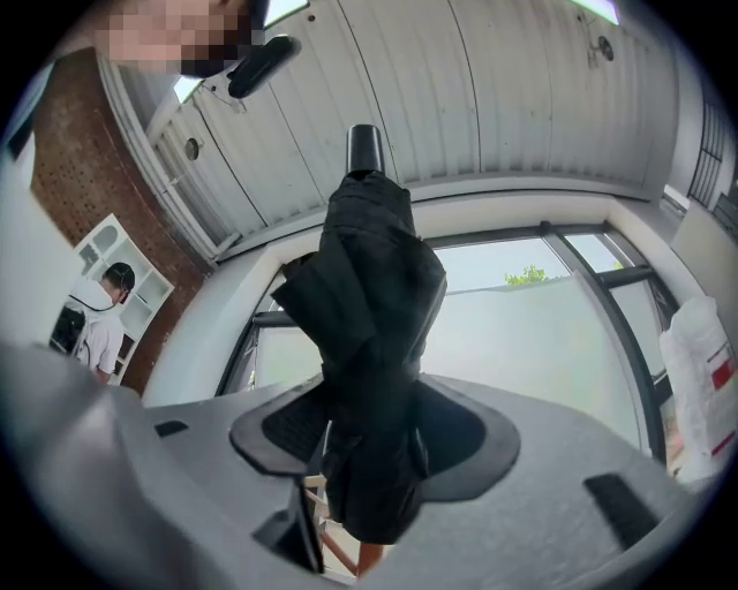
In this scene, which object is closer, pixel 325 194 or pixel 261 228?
pixel 325 194

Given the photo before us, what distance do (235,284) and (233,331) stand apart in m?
0.442

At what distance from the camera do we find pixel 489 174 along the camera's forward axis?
1097 millimetres

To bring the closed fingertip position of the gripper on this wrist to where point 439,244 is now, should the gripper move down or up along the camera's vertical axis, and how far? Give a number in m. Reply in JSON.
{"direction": "up", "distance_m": 0.434}

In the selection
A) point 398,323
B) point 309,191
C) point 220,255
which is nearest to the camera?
point 398,323

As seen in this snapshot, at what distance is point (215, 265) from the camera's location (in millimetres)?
1946

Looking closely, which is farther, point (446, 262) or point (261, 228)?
point (261, 228)

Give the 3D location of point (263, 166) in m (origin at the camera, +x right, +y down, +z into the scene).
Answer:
(-1.030, -1.186, 1.299)

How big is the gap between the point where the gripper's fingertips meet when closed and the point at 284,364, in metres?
1.319

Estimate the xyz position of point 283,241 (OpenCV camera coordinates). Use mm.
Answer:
(-901, -500, 1635)

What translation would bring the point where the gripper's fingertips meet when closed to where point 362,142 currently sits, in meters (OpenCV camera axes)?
(0.000, -0.175, 0.011)

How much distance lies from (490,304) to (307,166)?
1.797 meters

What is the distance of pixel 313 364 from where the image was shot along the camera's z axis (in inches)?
42.40

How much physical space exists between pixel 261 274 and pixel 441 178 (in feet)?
6.092

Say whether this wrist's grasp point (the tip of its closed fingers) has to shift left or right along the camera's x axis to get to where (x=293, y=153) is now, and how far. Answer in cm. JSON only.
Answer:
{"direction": "left", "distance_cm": 67.7}

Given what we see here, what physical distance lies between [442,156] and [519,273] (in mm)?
1087

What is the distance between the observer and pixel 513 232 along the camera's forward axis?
1202 mm

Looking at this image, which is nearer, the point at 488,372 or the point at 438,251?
the point at 488,372

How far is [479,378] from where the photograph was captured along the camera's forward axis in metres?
0.701

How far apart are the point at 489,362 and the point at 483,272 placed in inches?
25.87

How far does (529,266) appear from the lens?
1.008 m

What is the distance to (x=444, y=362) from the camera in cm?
81.0

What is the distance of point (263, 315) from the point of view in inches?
53.43

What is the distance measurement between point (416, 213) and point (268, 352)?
64.41 inches

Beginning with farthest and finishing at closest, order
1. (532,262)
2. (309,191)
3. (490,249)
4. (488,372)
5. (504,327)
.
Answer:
1. (309,191)
2. (490,249)
3. (532,262)
4. (504,327)
5. (488,372)

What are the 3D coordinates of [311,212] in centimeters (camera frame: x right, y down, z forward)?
(-57.3, -75.3, 155.5)

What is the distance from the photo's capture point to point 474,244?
1293 millimetres
